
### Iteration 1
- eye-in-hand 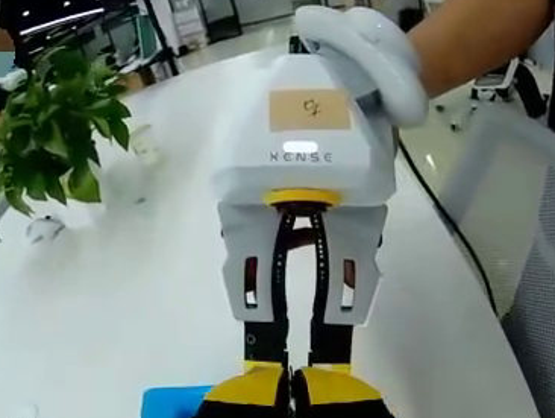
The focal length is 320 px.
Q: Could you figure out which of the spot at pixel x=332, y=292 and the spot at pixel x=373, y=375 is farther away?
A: the spot at pixel x=373, y=375

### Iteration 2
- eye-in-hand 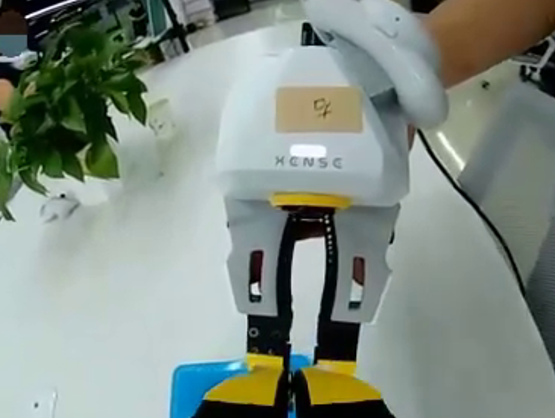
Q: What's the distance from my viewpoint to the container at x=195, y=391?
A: 24.9 cm
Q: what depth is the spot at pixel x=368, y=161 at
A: 8.9 cm
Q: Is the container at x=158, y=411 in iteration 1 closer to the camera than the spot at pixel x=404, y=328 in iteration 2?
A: yes
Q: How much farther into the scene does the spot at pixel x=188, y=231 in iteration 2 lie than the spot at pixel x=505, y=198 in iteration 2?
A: 12.2 cm

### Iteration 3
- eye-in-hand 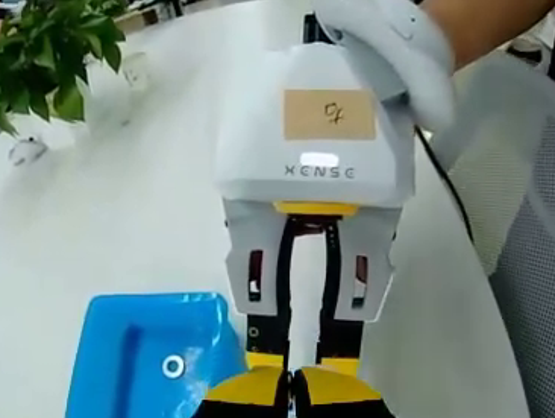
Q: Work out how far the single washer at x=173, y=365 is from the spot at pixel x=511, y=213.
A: 36.1 cm
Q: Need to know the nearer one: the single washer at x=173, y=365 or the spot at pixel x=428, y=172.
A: the single washer at x=173, y=365
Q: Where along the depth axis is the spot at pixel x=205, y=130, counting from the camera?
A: 47.9 cm
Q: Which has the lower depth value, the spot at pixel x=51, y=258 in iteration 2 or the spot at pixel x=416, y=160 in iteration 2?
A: the spot at pixel x=416, y=160 in iteration 2

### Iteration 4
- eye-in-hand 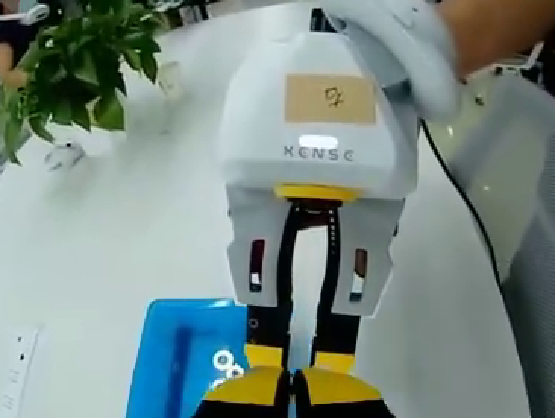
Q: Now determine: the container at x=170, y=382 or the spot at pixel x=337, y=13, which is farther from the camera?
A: the container at x=170, y=382
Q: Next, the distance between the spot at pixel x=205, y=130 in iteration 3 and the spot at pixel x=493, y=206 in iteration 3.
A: 41.3 cm

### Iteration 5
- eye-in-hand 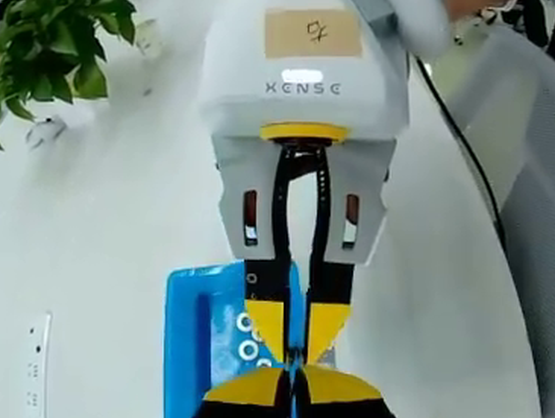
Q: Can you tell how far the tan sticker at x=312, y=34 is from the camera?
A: 7.5 cm
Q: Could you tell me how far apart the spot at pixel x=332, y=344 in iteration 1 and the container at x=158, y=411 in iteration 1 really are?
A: 19.2 cm
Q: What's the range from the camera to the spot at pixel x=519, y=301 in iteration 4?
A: 27.6 cm
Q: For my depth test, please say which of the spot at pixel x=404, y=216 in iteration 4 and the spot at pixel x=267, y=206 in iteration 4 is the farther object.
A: the spot at pixel x=404, y=216 in iteration 4
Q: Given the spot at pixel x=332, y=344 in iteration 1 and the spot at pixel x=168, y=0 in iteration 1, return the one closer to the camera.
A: the spot at pixel x=332, y=344 in iteration 1
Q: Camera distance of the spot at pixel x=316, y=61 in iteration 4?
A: 9.0 cm
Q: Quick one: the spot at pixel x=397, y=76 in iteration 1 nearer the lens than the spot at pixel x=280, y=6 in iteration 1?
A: yes
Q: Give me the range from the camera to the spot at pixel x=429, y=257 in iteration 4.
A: 30.9 cm
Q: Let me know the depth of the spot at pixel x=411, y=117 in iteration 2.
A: 10.2 cm
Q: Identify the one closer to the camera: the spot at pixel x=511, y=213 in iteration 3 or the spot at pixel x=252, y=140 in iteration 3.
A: the spot at pixel x=252, y=140 in iteration 3
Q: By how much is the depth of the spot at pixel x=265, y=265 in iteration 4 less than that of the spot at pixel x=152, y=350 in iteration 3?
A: 8.3 cm
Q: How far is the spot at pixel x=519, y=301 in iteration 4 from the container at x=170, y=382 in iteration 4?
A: 38.2 cm
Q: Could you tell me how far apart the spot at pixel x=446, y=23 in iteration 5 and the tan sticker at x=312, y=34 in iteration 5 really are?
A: 4.3 cm
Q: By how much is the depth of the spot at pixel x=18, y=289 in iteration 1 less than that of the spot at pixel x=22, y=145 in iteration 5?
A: 13.8 cm
